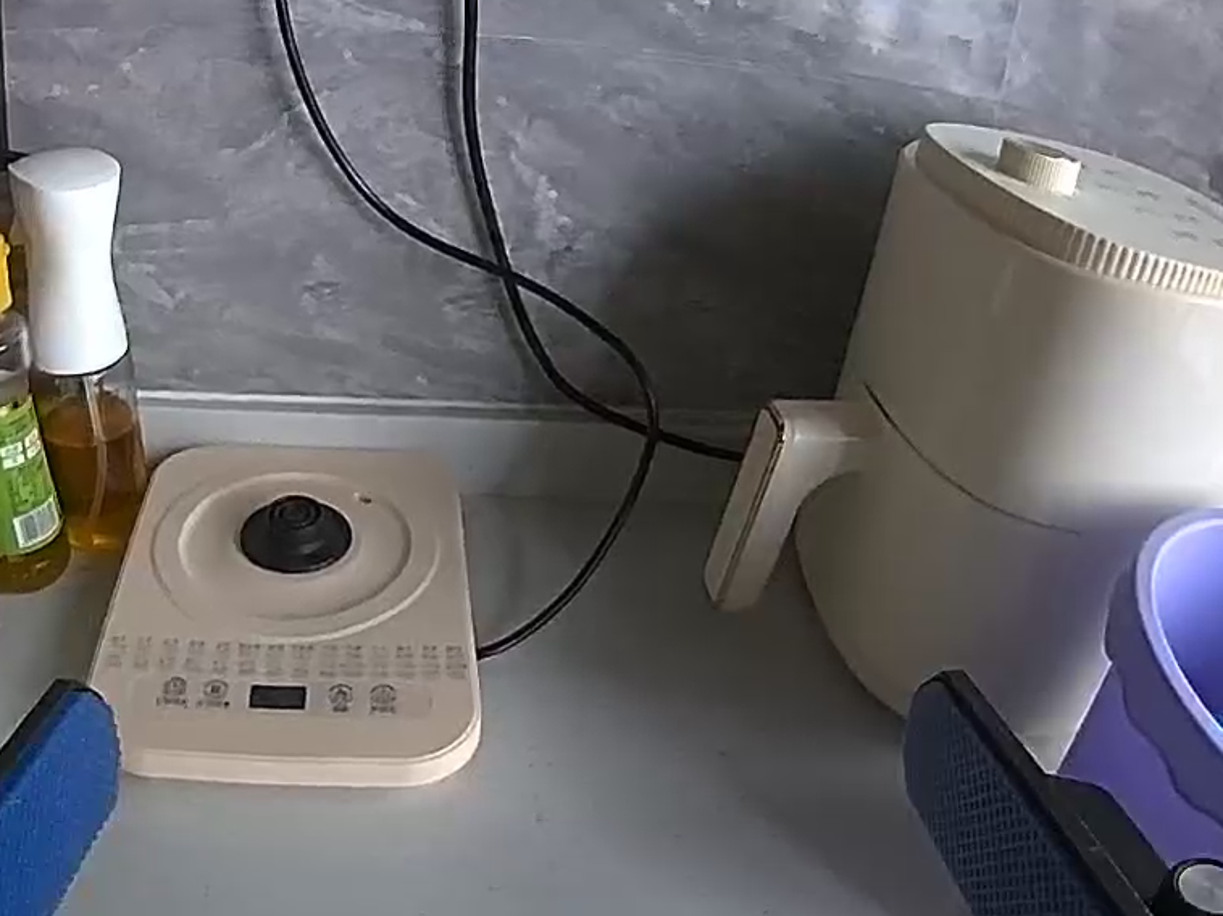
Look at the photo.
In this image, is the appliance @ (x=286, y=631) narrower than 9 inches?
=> Yes
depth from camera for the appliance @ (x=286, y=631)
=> Roughly 17.1 inches
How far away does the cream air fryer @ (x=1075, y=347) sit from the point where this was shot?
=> Roughly 13.1 inches
